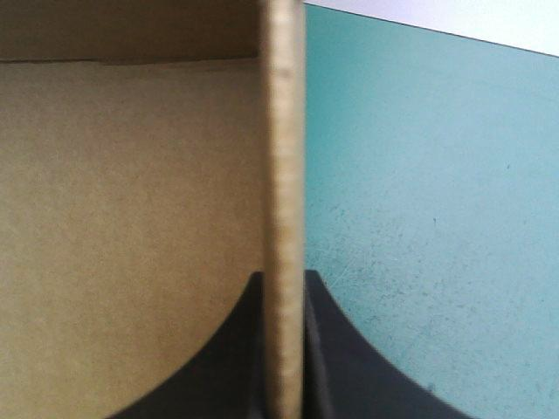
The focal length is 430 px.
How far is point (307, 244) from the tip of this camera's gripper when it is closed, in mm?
294

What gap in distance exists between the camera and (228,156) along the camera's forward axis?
15.5 centimetres

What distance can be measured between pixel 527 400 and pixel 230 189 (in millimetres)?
322

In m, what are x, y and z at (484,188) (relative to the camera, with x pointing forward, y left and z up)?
(0.407, -0.192, 0.001)

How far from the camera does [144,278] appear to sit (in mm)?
165

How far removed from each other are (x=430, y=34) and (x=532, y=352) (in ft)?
1.09

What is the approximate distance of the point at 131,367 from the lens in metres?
0.17

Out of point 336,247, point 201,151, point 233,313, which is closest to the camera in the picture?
point 233,313

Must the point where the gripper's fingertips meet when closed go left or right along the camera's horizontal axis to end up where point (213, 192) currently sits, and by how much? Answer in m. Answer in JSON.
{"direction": "left", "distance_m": 0.025}

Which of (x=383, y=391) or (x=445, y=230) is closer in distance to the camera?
(x=383, y=391)

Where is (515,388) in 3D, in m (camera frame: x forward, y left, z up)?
(0.342, -0.186, -0.156)

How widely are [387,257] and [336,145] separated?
0.416 ft

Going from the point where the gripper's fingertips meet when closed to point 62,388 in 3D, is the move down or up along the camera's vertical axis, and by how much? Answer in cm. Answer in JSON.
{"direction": "down", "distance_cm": 4.8}

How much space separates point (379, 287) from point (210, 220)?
0.27 meters

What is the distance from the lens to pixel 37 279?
0.565ft

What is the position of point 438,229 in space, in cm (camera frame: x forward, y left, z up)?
(39.9, -14.7, -3.7)

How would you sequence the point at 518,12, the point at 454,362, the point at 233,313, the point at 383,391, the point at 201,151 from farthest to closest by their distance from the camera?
the point at 518,12, the point at 454,362, the point at 201,151, the point at 233,313, the point at 383,391

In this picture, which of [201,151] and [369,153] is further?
[369,153]

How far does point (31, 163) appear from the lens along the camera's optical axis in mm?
167

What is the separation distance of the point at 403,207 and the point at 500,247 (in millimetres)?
89

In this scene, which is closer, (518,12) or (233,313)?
(233,313)

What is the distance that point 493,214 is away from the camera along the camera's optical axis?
39.6cm

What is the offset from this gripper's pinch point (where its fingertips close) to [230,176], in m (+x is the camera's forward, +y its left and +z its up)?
(0.034, 0.019, 0.037)

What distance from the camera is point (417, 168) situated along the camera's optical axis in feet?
1.40

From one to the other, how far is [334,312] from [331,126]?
380 millimetres

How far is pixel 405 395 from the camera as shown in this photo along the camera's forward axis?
0.07m

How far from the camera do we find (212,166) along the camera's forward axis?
157 mm
